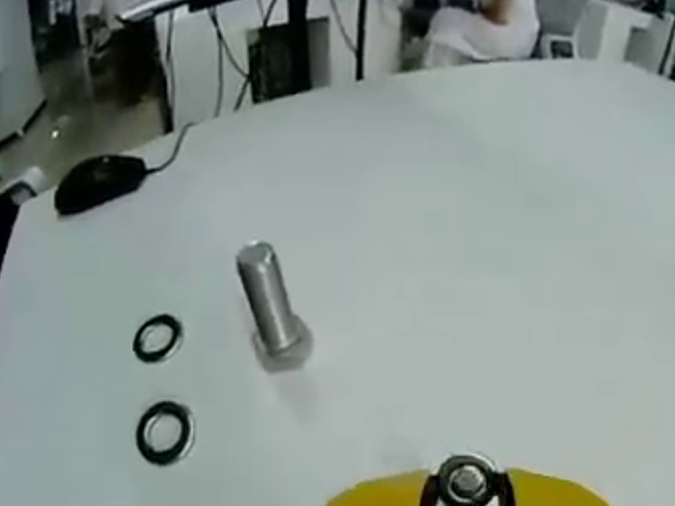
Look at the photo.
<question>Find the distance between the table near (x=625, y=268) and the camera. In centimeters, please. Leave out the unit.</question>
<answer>24.7</answer>
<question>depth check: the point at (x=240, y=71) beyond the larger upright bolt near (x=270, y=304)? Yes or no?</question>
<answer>Yes</answer>
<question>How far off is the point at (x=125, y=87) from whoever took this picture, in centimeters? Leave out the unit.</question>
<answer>299.4</answer>
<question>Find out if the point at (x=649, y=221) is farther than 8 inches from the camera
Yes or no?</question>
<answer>Yes</answer>
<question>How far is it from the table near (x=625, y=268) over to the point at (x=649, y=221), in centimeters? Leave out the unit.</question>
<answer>8.0</answer>
